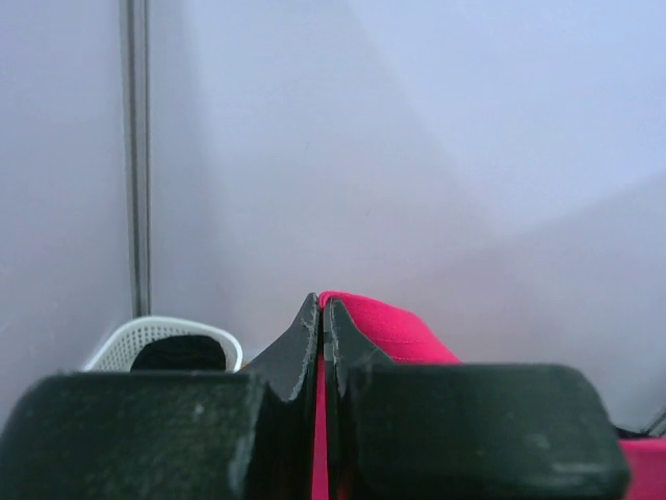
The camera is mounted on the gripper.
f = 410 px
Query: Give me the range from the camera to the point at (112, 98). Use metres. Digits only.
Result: 0.562
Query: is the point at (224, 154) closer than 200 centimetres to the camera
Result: Yes.
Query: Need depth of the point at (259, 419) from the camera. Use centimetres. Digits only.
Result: 3.5
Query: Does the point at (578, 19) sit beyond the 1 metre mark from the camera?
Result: No.
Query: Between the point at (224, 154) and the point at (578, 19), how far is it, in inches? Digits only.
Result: 21.6
